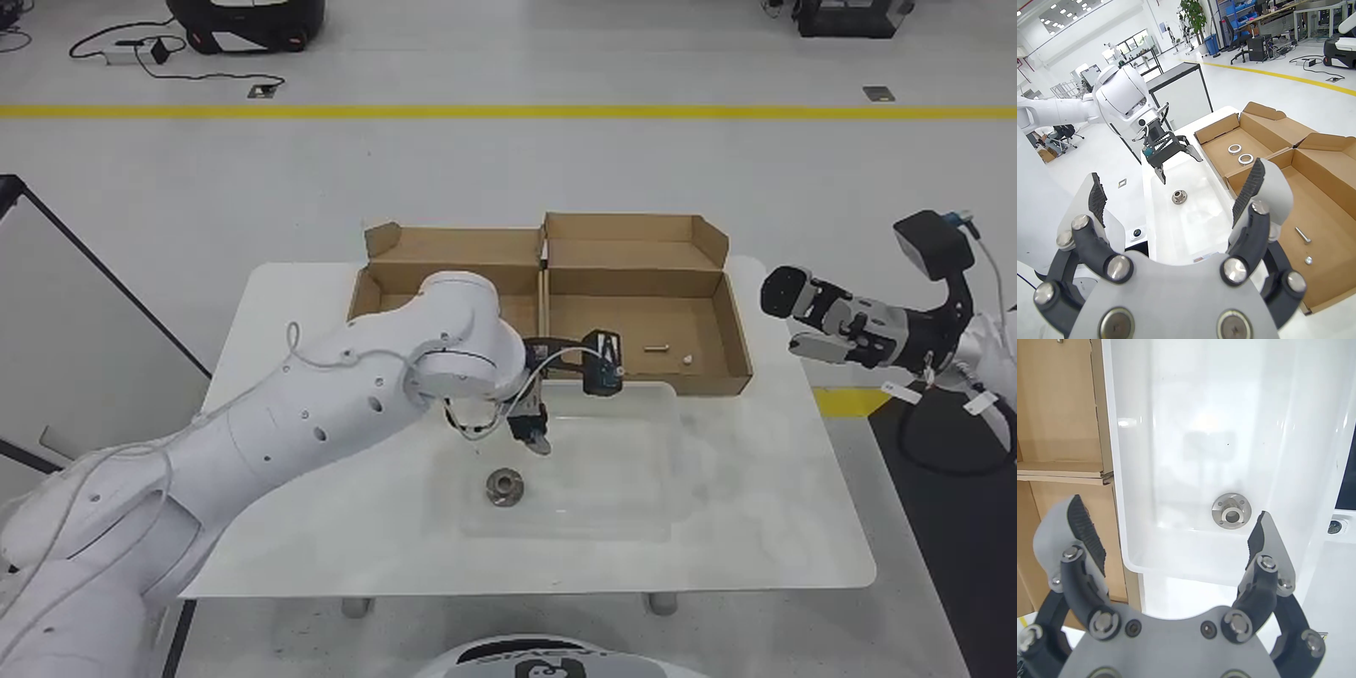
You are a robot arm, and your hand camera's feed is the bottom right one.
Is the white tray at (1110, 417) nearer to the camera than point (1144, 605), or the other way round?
white tray at (1110, 417)
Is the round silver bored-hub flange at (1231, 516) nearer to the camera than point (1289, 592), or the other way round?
point (1289, 592)
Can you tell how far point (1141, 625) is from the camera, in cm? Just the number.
5.7
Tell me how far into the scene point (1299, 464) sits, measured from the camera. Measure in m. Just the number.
0.238
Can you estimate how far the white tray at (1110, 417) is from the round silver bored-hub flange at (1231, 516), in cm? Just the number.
19.6
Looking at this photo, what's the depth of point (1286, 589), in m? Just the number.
0.082
